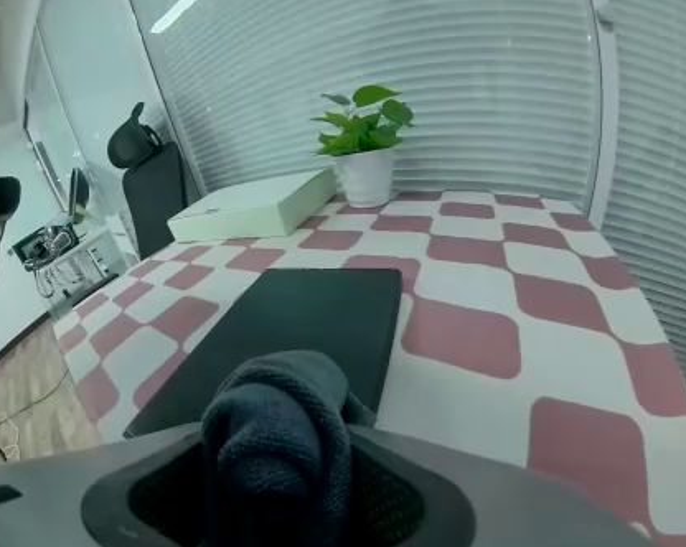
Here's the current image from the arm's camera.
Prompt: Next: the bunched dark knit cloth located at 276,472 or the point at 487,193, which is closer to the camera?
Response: The bunched dark knit cloth located at 276,472

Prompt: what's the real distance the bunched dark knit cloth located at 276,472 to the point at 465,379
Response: 5.2 in

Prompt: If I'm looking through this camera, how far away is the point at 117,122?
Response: 28.9 in

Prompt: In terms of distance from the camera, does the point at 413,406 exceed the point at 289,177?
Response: Nope

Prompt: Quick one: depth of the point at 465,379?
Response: 5.9 in

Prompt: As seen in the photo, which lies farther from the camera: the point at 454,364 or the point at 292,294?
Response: The point at 292,294

